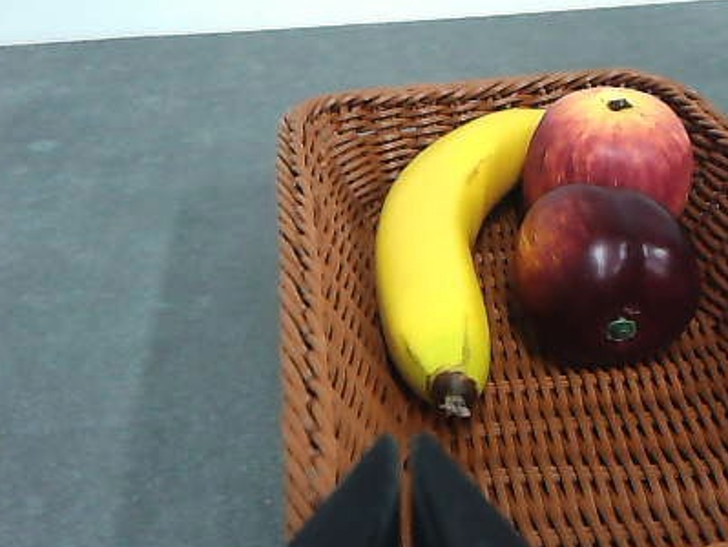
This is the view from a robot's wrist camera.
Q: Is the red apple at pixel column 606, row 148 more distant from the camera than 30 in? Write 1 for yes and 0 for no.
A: 0
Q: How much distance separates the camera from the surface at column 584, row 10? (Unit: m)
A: 0.745
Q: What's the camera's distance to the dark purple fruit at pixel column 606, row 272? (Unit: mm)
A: 279
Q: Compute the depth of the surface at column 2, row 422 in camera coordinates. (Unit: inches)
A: 12.7
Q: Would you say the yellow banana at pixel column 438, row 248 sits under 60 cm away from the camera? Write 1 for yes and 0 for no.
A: 1
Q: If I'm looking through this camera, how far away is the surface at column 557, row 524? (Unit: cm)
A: 25.2
